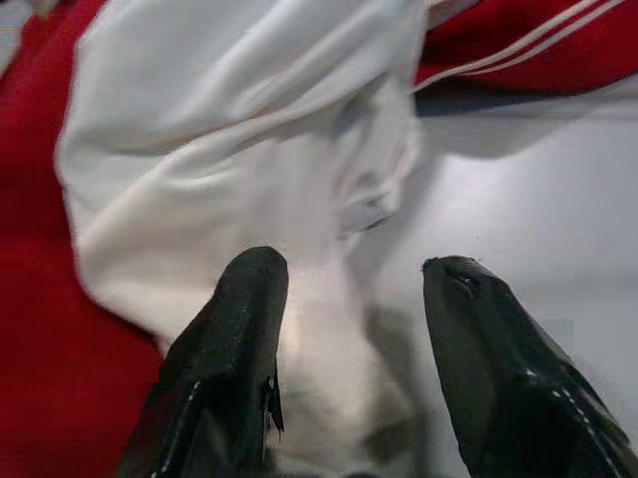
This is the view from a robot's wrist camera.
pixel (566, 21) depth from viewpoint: 16.1 cm.
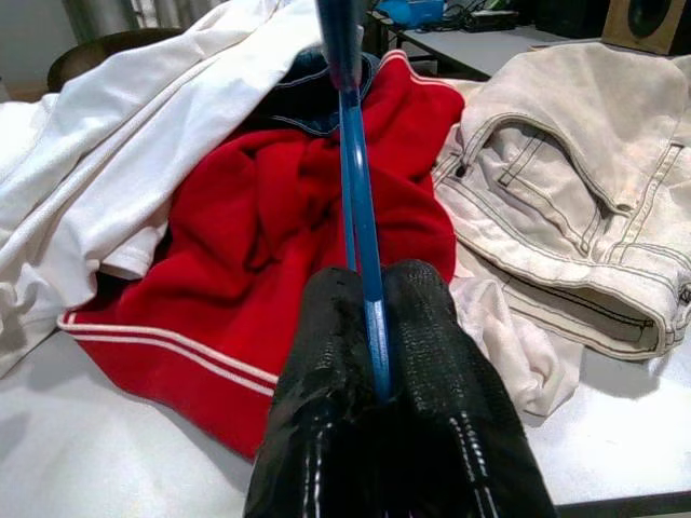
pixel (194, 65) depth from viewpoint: 28.3 cm.
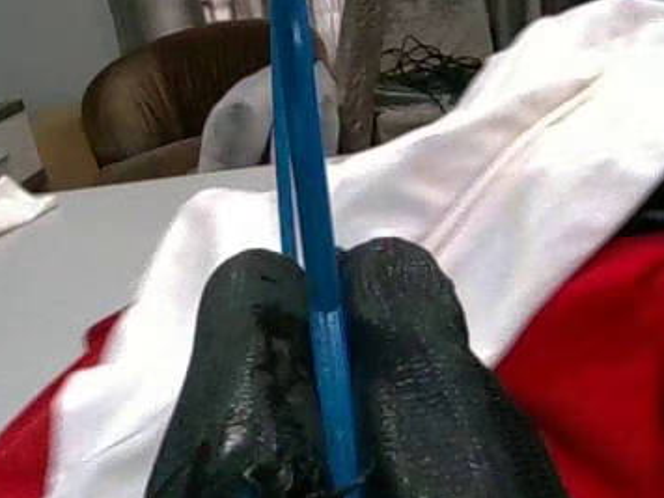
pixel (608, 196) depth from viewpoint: 28.8 cm.
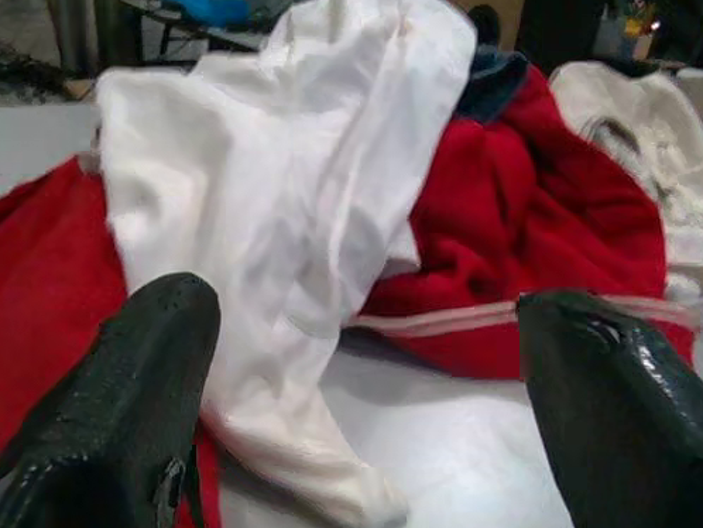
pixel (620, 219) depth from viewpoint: 38.8 cm.
